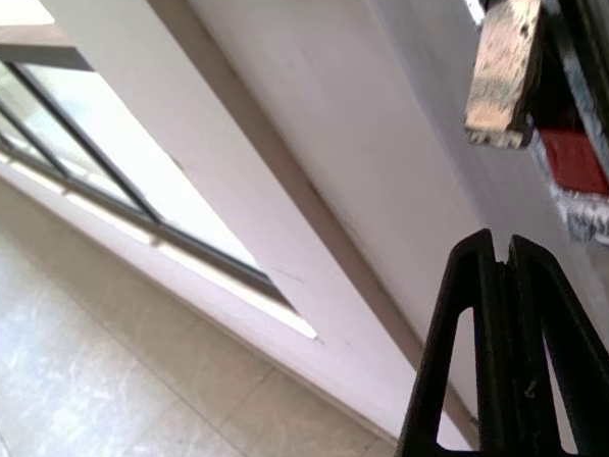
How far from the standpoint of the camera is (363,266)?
1049mm

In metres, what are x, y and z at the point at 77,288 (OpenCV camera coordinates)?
(-1.189, 0.329, 3.842)

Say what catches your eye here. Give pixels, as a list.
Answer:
- small red latch (573, 160)

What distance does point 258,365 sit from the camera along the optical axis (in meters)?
2.485

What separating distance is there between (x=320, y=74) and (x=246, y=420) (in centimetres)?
182.6

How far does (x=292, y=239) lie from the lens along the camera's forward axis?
1.109 meters

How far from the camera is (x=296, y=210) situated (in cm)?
98.0

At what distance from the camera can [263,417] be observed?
2279 millimetres

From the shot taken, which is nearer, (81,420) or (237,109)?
(237,109)

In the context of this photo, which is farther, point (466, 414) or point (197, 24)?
point (466, 414)

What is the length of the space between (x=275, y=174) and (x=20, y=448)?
2.590 m

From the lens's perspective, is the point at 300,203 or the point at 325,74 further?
the point at 300,203

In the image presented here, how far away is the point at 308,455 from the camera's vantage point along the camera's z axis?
80.33 inches

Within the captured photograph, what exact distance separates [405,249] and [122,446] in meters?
2.070

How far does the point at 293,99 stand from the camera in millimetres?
799

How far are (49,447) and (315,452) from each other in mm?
1388

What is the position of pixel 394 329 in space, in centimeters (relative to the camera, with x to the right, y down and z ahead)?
(15.2, 17.2, 111.4)

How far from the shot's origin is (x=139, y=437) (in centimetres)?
258.8
